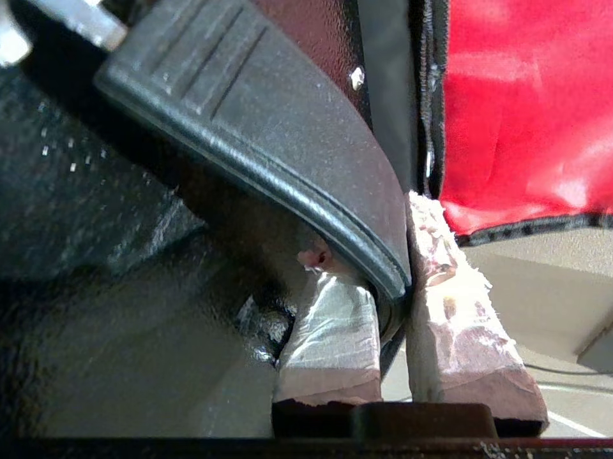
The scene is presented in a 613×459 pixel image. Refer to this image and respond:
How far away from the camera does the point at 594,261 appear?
1.125ft

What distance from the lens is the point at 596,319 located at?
0.397 m

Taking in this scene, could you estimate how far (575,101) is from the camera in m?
0.204

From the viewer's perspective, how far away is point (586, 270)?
14.00 inches

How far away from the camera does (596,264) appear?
34.5 centimetres

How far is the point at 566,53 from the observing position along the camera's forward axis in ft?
0.636

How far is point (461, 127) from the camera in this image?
225mm

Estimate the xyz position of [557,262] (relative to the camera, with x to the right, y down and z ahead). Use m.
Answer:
(0.238, 0.032, 0.367)

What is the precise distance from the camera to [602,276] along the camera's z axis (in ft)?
1.156

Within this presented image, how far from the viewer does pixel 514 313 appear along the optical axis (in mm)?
451

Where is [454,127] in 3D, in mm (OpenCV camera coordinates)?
(83, -57, 225)
